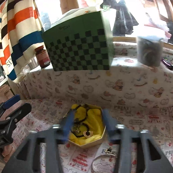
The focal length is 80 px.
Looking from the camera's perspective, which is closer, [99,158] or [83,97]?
[99,158]

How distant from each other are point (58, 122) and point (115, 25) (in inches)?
25.49

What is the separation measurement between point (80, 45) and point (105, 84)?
13.0 cm

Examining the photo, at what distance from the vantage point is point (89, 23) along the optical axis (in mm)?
126

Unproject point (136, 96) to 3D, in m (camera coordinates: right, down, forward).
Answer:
(0.149, 0.027, 0.208)

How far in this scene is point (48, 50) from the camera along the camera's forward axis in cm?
20.5

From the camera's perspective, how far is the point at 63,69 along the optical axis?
22.8 cm

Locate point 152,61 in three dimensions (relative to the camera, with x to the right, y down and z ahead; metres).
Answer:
(0.171, -0.067, 0.154)

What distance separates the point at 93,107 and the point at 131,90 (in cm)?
12.1

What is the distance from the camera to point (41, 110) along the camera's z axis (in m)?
0.307

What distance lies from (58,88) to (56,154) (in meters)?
0.313

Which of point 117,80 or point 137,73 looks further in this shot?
point 117,80

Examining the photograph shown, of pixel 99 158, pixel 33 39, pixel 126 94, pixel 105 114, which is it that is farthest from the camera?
pixel 33 39

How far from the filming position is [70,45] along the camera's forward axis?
17.2 cm

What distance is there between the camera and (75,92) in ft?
1.009

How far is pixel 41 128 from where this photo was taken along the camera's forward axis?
0.730 ft

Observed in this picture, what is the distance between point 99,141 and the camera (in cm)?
15.3
